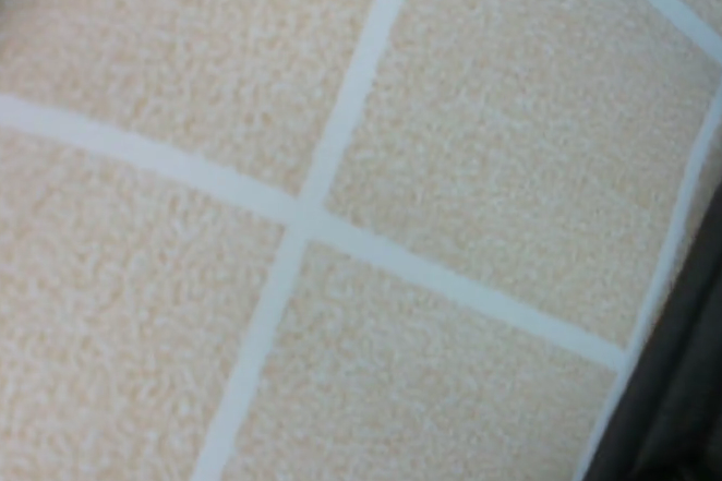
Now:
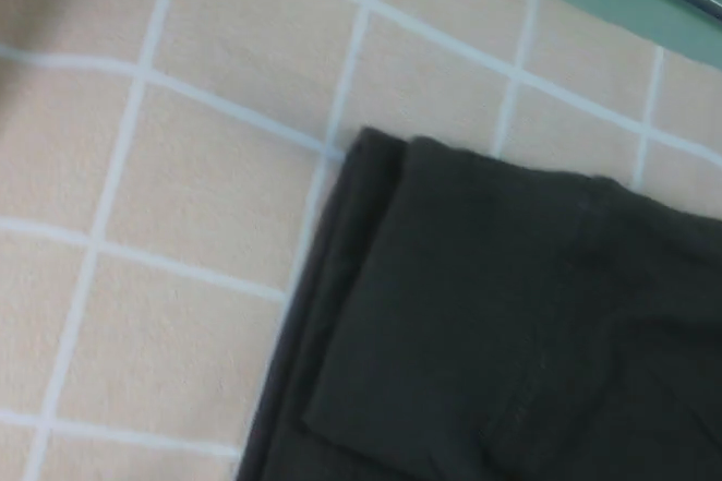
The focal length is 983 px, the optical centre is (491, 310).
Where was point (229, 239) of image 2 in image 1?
[554, 231]
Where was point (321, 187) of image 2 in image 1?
[713, 140]
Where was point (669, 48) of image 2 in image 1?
out of view
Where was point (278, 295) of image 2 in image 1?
[618, 354]
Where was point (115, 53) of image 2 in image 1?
out of view
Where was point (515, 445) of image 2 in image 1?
out of view
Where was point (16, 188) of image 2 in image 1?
[140, 54]
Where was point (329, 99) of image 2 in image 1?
out of view
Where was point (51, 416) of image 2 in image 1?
out of view
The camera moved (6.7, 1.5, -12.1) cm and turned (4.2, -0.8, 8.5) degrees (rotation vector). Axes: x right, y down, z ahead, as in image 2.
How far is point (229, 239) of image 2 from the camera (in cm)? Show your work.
Match in image 1: (554, 231)
Lens distortion: small
Corrected for the turn = (554, 231) rotated by (-4.2, 0.8, -8.5) degrees = (560, 293)
Shift in x = 560 − 229 = 331 px
Pixels from centre = 560 − 491 = 69 px
Depth = (focal length × move right − pixels from centre × move ahead) ÷ shift = (983 × 6.7 − 69 × (-12.1)) ÷ 331 = (6586.1 − (-834.9)) ÷ 331 = 7421 ÷ 331 = 22.4 cm
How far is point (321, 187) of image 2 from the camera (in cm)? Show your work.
Match in image 1: (713, 140)
Lens distortion: small
Corrected for the turn = (713, 140) rotated by (-4.2, 0.8, -8.5) degrees = (703, 181)
Shift in x = 703 − 321 = 382 px
Pixels from centre = 703 − 491 = 212 px
Depth = (focal length × move right − pixels from centre × move ahead) ÷ shift = (983 × 6.7 − 212 × (-12.1)) ÷ 382 = (6586.1 − (-2565.2)) ÷ 382 = 9151.3 ÷ 382 = 24.0 cm
